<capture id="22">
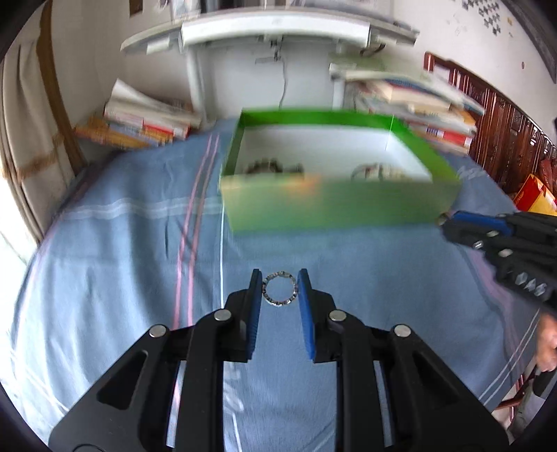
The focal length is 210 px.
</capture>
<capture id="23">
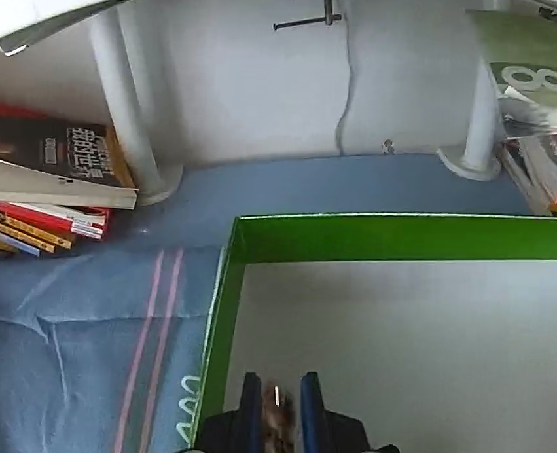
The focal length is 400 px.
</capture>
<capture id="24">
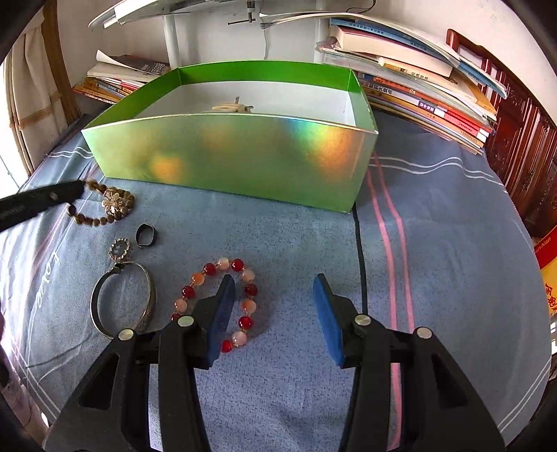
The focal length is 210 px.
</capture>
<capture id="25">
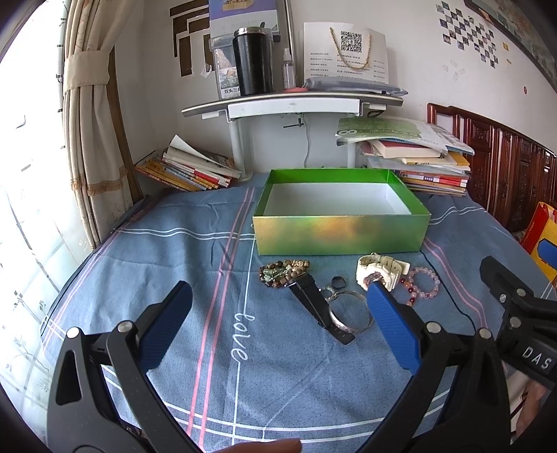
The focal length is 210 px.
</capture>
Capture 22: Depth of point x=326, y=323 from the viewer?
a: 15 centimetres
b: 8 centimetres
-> b
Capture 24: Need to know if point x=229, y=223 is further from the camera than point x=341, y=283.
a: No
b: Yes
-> b
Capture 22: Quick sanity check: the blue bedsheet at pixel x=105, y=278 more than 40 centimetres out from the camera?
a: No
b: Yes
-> a
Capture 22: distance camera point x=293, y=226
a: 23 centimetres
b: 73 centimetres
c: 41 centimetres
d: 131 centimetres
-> a
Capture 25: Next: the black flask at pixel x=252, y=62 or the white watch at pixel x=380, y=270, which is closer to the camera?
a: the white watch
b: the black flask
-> a
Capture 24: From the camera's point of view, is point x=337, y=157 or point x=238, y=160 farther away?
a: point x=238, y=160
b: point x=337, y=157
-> a
